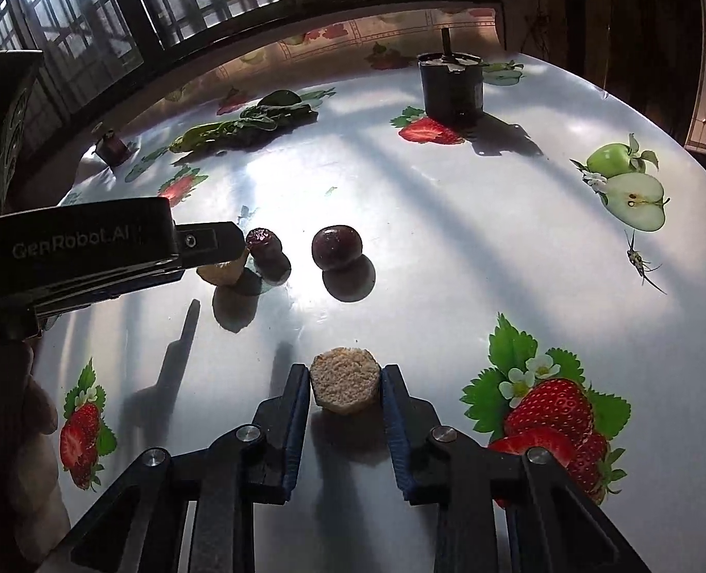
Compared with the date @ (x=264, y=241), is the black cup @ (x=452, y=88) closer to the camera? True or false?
false
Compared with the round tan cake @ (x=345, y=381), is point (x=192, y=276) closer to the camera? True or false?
false
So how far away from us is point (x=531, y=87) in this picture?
26.8 cm from the camera.
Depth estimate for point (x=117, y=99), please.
That's 87.3 cm.
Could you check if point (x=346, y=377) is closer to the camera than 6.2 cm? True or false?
false
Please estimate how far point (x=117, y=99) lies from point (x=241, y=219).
The distance is about 133.3 cm.
